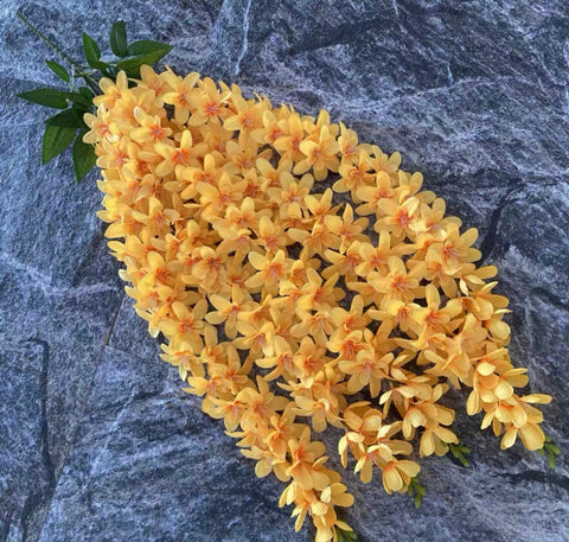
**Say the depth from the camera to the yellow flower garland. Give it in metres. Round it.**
Close to 1.1 meters.

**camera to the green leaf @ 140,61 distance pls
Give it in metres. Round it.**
The green leaf @ 140,61 sits about 1.2 meters away.

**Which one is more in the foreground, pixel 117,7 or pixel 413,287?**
Pixel 413,287 sits closer.

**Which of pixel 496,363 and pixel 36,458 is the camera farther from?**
Pixel 36,458 is farther.

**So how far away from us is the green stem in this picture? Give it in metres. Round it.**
Its depth is about 1.3 meters.

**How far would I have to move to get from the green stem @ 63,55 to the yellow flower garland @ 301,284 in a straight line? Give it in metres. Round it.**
Estimated: 0.4 meters.

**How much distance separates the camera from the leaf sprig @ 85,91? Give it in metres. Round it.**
The camera is 1.2 meters from the leaf sprig @ 85,91.

